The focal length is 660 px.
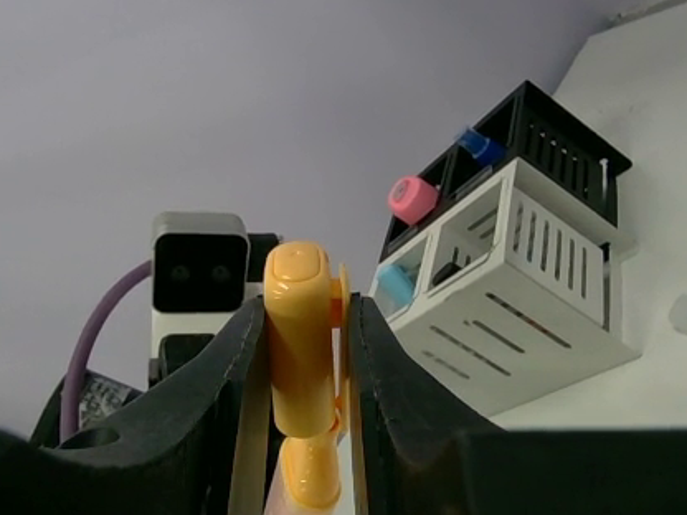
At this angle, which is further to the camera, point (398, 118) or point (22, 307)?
point (398, 118)

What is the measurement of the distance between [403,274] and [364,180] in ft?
0.776

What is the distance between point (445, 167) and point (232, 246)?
0.344 metres

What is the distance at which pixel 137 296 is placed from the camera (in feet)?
2.432

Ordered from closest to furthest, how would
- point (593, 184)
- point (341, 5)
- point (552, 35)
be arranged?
point (593, 184) → point (341, 5) → point (552, 35)

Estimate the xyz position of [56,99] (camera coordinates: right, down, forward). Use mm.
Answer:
(-313, -172, 699)

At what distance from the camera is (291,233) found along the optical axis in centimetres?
77.9

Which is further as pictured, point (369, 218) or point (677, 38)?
point (369, 218)

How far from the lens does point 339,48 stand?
767 mm

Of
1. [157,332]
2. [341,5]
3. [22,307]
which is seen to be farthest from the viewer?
[341,5]

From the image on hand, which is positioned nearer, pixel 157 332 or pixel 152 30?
pixel 157 332

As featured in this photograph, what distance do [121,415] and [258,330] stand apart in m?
0.045

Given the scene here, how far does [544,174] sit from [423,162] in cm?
32.7

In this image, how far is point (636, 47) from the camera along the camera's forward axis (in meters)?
0.702

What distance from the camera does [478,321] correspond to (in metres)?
0.470

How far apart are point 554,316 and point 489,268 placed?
6.0 centimetres

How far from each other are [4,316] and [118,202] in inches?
6.82

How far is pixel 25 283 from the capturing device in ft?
2.323

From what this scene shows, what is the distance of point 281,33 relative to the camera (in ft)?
2.459

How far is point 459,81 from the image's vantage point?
80.6 centimetres

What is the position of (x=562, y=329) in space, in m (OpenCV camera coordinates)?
(0.151, 0.049, 0.454)

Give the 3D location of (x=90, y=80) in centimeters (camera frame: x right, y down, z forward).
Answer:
(-27.9, -19.5, 70.4)

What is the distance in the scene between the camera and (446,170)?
1.952ft
